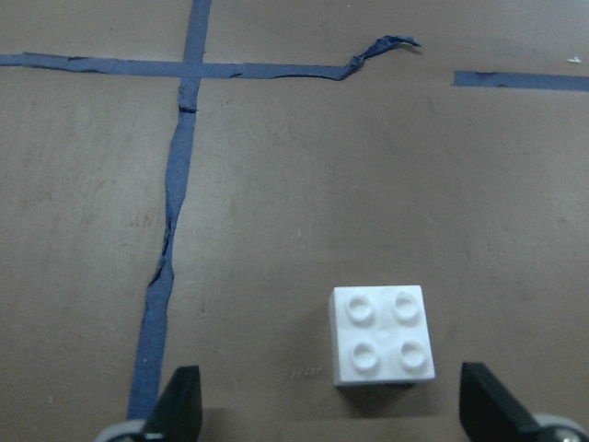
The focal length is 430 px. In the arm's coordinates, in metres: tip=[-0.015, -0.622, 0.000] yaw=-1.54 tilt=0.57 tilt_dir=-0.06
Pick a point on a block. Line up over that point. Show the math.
Block: at (380, 334)
Spot straight below the gripper: (328, 378)
Error right in the picture ≈ 0.015 m
Error up in the picture ≈ 0.011 m
Picture right, in the arm's axes = (cos(yaw), sin(yaw)) = (cos(-1.54), sin(-1.54)) = (0.031, -1.000)
Picture up, in the arm's axes = (-sin(yaw), cos(yaw)) = (1.000, 0.031)
Move = error right × picture right + error up × picture up = 0.015 × (0.031, -1.000) + 0.011 × (1.000, 0.031) = (0.011, -0.015) m
New position = tip + move = (-0.015, -0.622) + (0.011, -0.015) = (-0.004, -0.637) m
Distance to move = √(0.011² + (-0.015)²) = 0.019 m
Lined up to begin with (within 0.02 m)? 0.019 < 0.02, so yes
